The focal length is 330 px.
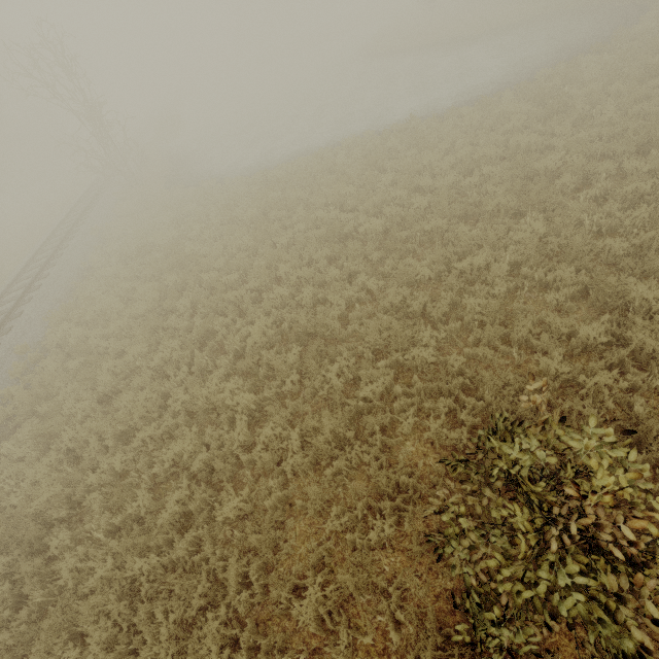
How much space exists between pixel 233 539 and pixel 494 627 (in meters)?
3.65

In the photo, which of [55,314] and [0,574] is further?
[55,314]

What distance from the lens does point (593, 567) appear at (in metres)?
2.62

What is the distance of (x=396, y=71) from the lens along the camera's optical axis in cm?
2361

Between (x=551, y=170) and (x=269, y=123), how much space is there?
23.2m

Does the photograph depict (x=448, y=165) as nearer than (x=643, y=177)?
No

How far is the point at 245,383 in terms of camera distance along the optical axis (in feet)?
23.9

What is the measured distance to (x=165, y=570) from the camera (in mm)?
5285

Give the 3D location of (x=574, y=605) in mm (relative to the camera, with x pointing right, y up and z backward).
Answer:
(1803, -2039, -2430)

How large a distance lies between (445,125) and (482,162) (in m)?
4.52

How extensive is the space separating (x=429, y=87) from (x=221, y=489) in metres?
22.3

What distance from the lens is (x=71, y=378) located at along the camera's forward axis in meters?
9.52

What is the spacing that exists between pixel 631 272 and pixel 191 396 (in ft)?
29.6

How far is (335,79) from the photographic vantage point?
28.8 meters

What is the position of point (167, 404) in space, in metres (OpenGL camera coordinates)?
(-3.83, -1.76, -7.79)

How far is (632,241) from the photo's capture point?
611cm

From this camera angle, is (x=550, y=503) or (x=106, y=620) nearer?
(x=550, y=503)

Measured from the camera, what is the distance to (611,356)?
4.99 metres

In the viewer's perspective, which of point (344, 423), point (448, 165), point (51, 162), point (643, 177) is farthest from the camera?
point (51, 162)

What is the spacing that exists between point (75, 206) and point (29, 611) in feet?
83.1

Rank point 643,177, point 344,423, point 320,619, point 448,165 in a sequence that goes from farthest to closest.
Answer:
point 448,165
point 643,177
point 344,423
point 320,619

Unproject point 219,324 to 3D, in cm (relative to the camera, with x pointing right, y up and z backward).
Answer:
(-295, 12, -885)
